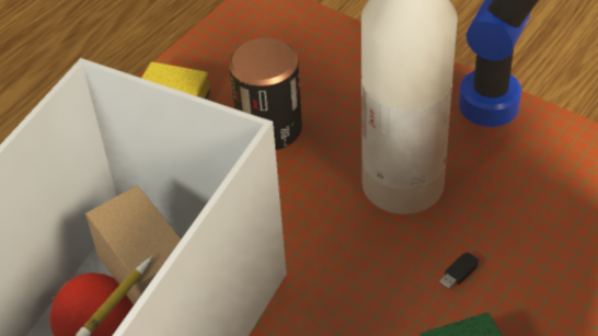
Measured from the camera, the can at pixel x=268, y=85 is 111.8 centimeters away.
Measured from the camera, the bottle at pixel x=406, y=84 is 99.0 centimeters away.
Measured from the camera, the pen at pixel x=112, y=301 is 91.0 centimeters away.
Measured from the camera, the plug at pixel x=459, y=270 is 106.8 centimeters away.
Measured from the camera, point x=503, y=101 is 118.5 centimeters away.
